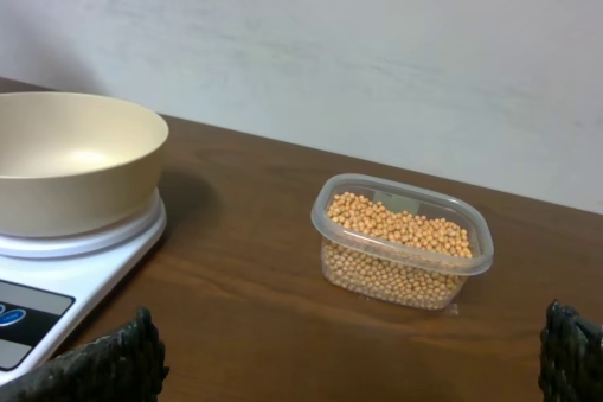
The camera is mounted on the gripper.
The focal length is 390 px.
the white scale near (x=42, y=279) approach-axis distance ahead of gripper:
154 mm
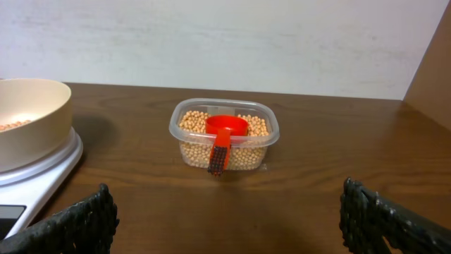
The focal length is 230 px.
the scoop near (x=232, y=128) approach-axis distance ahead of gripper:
243 mm
